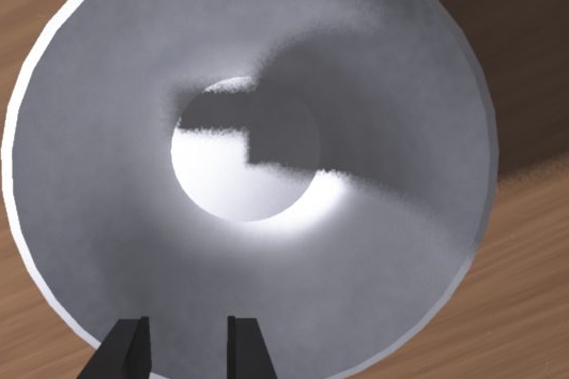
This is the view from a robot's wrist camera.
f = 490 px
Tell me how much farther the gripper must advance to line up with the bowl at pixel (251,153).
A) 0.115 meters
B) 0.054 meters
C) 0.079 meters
A
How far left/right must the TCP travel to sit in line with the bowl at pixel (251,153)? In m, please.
Right 0.018 meters
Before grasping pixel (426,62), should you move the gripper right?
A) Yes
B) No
A
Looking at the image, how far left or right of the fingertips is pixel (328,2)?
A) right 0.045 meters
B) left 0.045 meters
A
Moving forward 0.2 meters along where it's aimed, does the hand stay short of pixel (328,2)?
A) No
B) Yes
A
